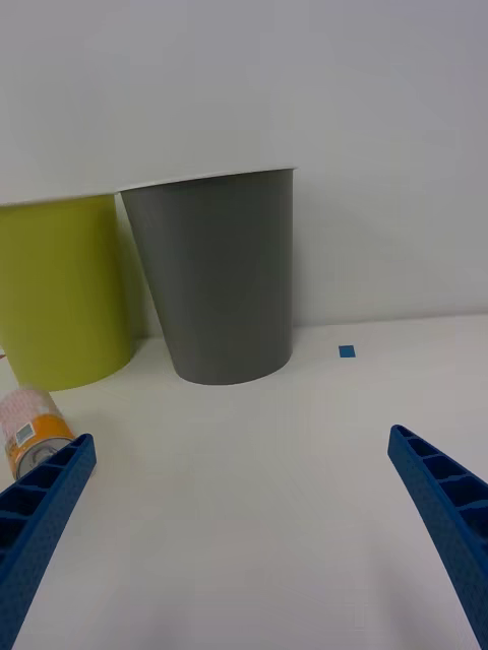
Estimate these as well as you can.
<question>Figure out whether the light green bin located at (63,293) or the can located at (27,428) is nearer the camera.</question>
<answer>the can</answer>
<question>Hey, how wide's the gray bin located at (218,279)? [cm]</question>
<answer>~16.4 centimeters</answer>
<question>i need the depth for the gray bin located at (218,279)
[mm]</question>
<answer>~414 millimeters</answer>
